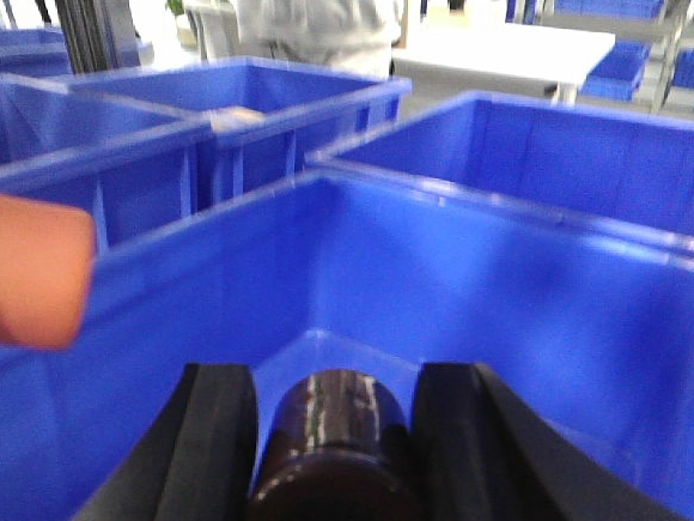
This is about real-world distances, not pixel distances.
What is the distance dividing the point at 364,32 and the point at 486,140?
0.638 m

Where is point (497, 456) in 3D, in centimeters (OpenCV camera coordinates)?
(2.3, 3.0, 9.2)

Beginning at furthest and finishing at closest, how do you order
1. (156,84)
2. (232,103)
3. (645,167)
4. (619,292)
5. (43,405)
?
(232,103) → (156,84) → (645,167) → (619,292) → (43,405)

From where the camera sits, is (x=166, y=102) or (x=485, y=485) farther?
(x=166, y=102)

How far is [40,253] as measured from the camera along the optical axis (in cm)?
16.2

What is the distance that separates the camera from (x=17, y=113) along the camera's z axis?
2.270ft

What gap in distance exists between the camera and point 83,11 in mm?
903

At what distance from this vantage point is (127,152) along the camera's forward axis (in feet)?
1.586

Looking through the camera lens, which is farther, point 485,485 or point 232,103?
point 232,103

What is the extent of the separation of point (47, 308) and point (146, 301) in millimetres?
202

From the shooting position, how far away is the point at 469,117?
0.826 metres

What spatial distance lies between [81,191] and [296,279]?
0.183 meters

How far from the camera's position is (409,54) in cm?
148.0

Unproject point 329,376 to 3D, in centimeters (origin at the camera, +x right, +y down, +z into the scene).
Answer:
(-0.4, 2.6, 13.3)

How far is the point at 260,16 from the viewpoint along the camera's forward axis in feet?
4.768

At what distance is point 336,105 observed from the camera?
735 mm

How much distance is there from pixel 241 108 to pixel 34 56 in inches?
13.63

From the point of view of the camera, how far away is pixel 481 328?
1.526 ft

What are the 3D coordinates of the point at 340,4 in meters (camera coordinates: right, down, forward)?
(-0.014, -0.566, 1.308)

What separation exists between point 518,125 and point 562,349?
45.9cm

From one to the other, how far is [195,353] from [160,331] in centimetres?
4.4

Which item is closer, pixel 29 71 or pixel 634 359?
pixel 634 359

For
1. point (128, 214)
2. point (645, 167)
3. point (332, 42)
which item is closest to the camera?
point (128, 214)
